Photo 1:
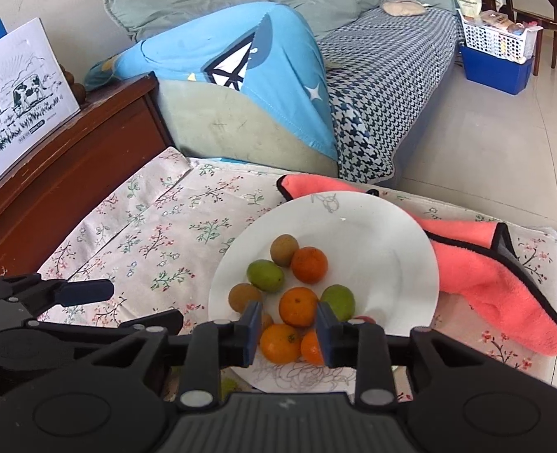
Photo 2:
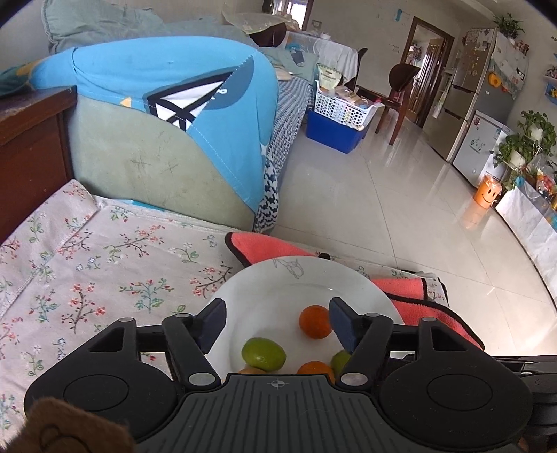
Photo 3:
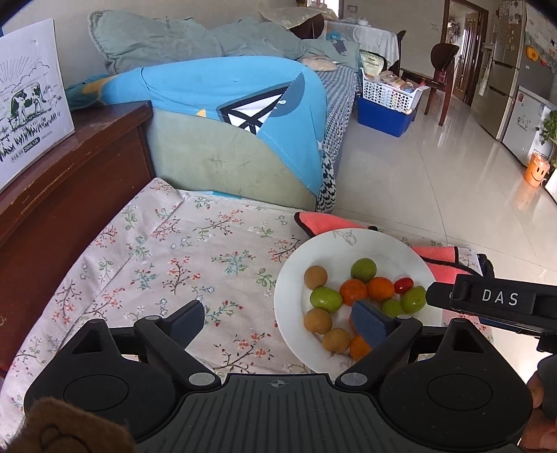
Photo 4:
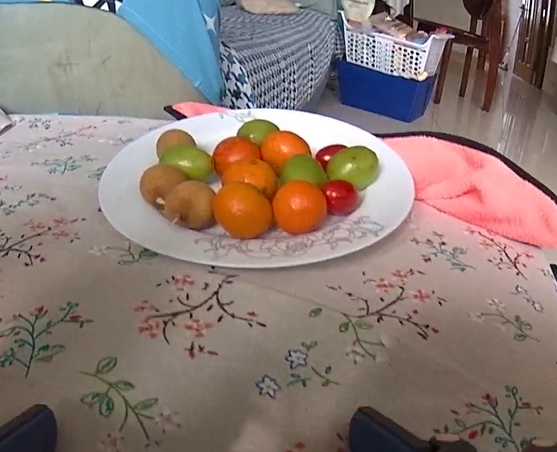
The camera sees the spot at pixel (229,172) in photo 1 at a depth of 46.7 cm.
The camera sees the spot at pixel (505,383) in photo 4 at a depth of 17.5 cm.
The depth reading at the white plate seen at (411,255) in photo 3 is 31.5 cm.
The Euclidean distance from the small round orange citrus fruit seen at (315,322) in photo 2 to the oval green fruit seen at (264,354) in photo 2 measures 5.9 cm.
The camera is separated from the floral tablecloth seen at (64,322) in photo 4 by 17.8 cm.
